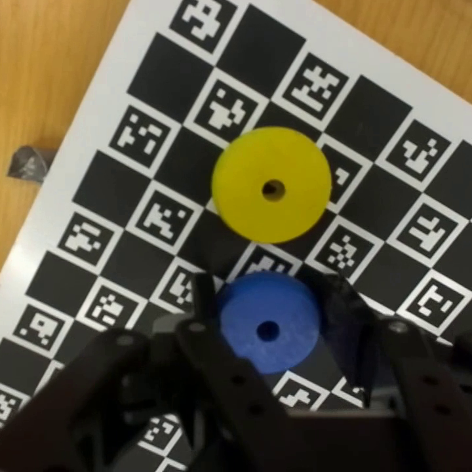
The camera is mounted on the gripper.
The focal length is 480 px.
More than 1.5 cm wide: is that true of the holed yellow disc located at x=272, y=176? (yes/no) Yes
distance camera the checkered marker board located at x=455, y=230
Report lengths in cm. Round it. ~16 cm
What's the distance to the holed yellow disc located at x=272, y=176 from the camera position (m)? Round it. ~0.15 m
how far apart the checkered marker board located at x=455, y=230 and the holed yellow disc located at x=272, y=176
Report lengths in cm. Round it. ~7 cm
